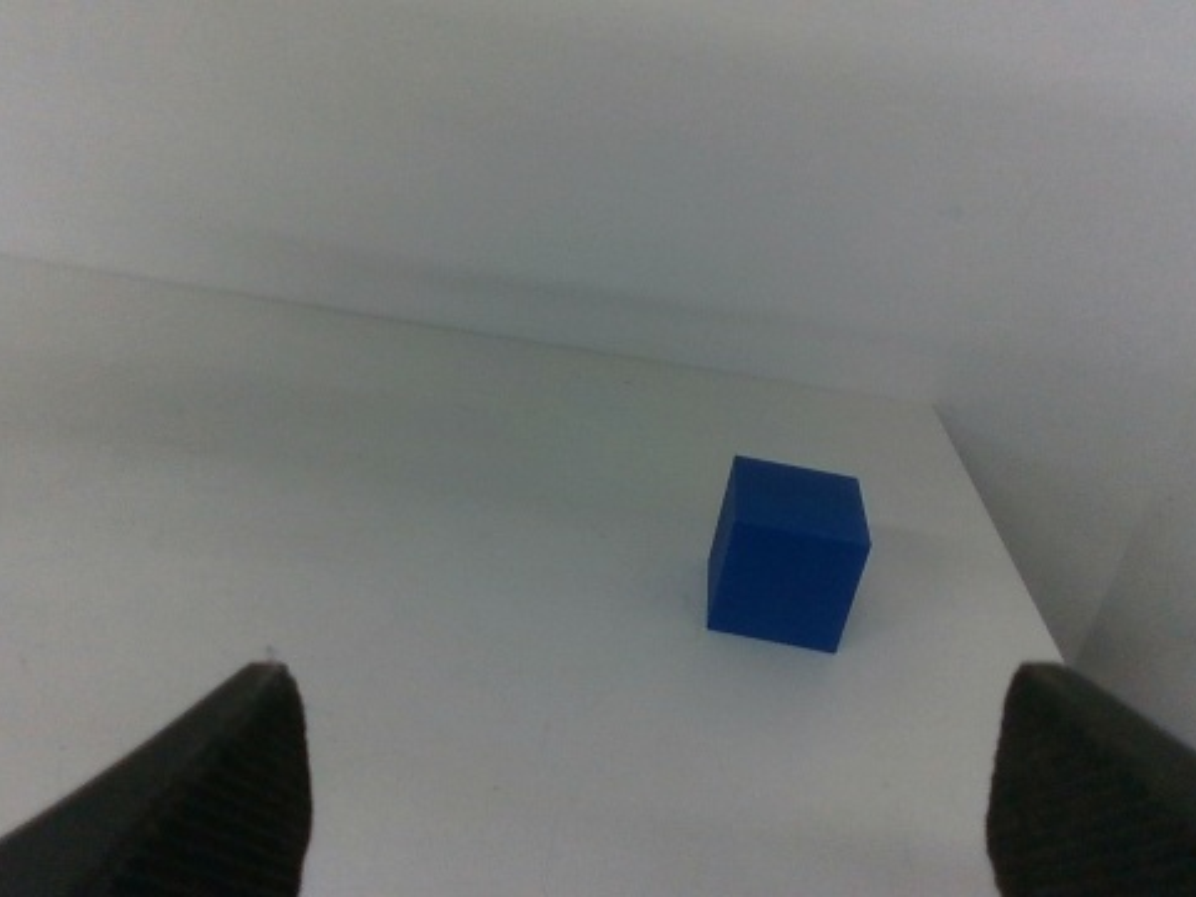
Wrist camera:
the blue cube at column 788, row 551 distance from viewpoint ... 40 cm
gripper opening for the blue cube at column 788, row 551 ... 5 cm
